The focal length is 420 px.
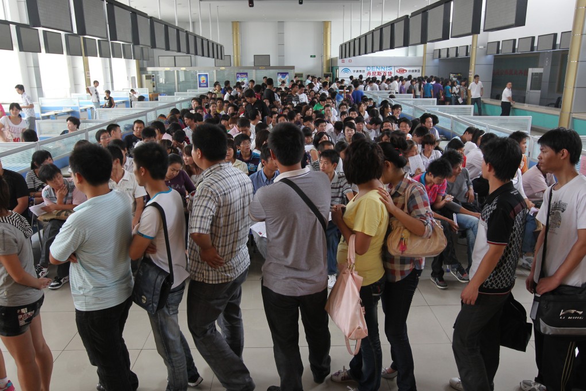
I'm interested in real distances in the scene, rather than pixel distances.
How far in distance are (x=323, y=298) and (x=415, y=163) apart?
126 inches

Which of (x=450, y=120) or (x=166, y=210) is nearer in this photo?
(x=166, y=210)

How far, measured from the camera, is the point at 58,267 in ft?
13.6

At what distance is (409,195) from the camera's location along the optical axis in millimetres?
2275

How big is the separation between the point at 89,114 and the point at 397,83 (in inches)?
511

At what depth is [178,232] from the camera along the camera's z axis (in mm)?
2291

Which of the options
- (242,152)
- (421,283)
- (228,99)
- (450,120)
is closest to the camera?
(421,283)

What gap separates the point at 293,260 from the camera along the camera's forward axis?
220 cm

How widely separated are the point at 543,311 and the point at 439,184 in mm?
2017

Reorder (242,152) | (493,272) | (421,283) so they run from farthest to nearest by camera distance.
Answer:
1. (242,152)
2. (421,283)
3. (493,272)

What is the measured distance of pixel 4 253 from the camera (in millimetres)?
2105

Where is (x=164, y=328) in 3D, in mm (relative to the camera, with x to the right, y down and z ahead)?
(-716, 738, 2350)

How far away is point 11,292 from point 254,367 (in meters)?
1.57

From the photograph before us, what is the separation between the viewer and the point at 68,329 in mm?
3492

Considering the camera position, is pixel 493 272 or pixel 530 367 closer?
pixel 493 272

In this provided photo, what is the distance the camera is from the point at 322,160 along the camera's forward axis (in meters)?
3.95

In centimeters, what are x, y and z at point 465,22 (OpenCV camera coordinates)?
(234, -235, 577)

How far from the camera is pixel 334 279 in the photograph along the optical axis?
425 centimetres

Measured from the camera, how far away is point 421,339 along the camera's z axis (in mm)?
3277

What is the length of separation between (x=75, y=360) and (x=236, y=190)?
1921 millimetres

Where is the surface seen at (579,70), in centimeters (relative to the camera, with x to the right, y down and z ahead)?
(574, -251, 849)

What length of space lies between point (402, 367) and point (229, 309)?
43.9 inches

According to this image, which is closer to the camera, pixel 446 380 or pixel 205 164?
pixel 205 164
